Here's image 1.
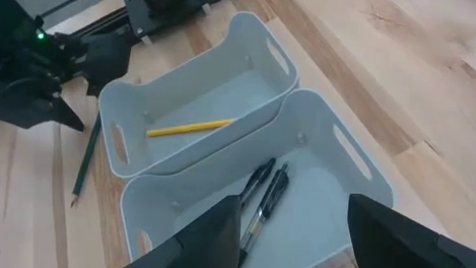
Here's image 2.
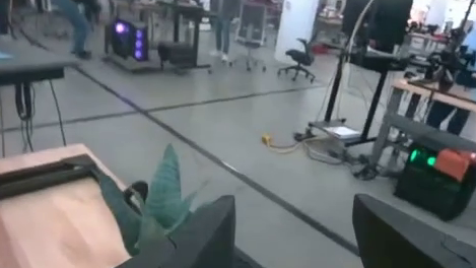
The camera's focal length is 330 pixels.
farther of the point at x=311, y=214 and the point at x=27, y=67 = the point at x=311, y=214
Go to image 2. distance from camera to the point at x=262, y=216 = 87.7 inches
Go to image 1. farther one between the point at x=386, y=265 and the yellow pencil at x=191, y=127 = the yellow pencil at x=191, y=127
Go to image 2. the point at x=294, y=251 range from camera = 76.3 inches
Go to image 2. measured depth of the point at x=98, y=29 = 200.6 inches
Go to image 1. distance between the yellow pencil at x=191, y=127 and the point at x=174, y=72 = 2.7 inches
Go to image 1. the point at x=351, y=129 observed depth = 13.6 inches
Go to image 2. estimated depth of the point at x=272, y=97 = 189.5 inches
